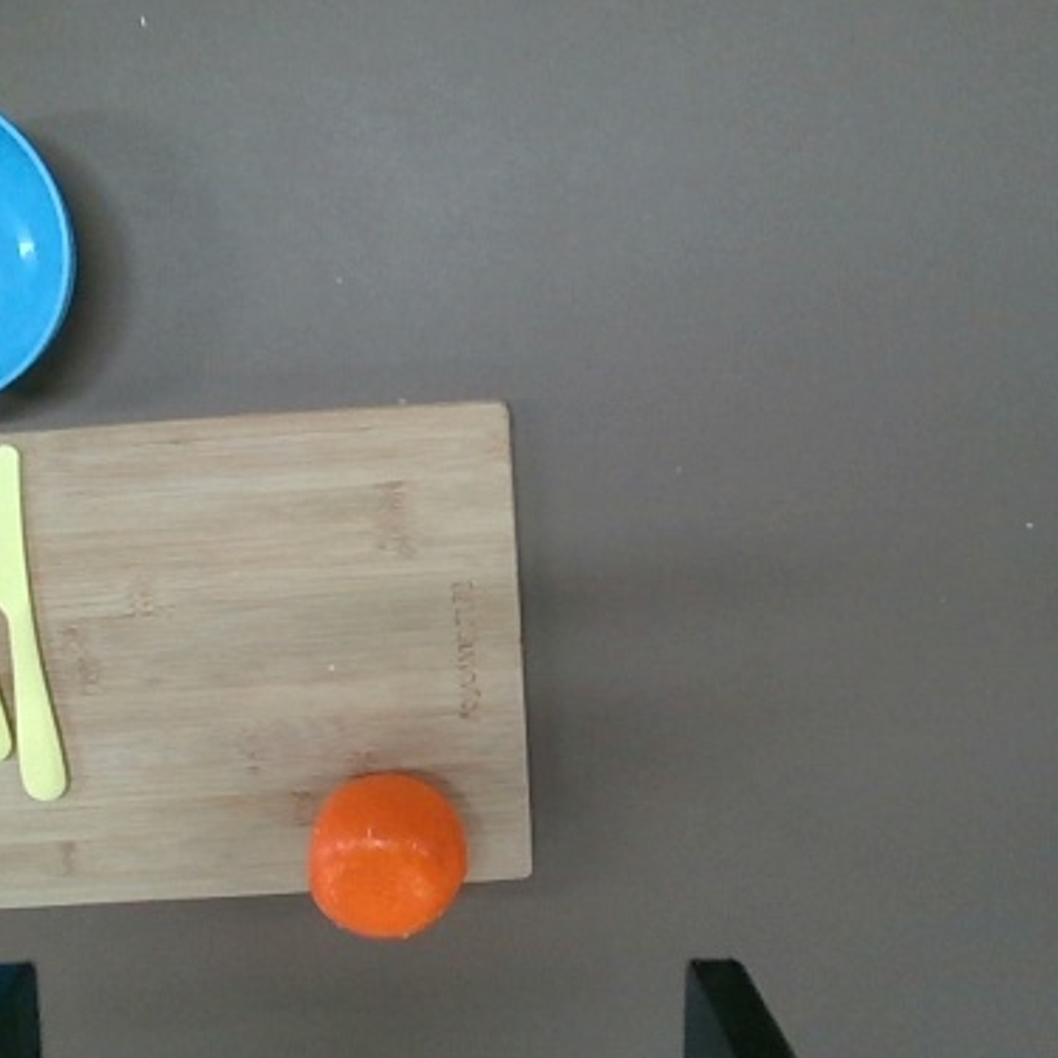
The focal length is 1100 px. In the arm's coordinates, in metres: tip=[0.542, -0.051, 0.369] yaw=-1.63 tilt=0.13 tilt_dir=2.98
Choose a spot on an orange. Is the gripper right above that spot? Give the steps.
Orange: at (388, 841)
Where the gripper would land: (421, 534)
Gap right in the picture: about -0.017 m
Gap up in the picture: about -0.126 m
Picture right, in the arm's axes = (cos(yaw), sin(yaw)) = (cos(-1.63), sin(-1.63)) = (-0.059, -0.998)
Picture up, in the arm's axes = (-sin(yaw), cos(yaw)) = (0.998, -0.059)
Move = gap right * picture right + gap up * picture up = -0.017 * (-0.059, -0.998) + (-0.126) * (0.998, -0.059) = (-0.125, 0.024) m
New position = tip + move = (0.542, -0.051) + (-0.125, 0.024) = (0.417, -0.027) m
Length of the move = sqrt((-0.125)^2 + 0.024^2) = 0.127 m
Lined up (within 0.02 m)? 0.127 >= 0.02, so no
